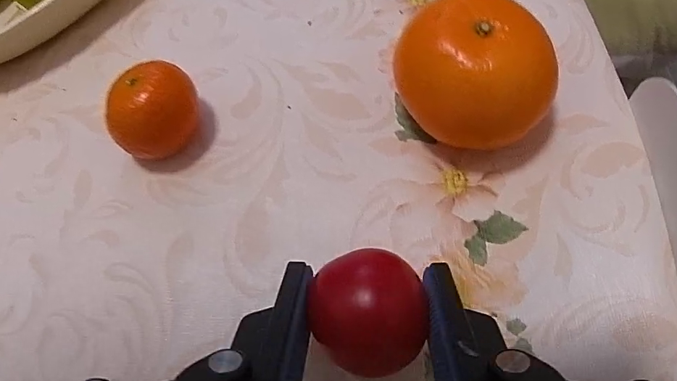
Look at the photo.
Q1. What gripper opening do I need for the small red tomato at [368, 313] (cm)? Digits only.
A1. 2.9

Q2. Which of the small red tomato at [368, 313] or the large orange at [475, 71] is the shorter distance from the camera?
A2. small red tomato

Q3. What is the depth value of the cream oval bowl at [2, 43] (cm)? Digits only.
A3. 16.3

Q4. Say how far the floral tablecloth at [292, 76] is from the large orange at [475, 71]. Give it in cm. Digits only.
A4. 8.0

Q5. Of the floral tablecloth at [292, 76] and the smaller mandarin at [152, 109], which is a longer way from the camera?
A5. floral tablecloth

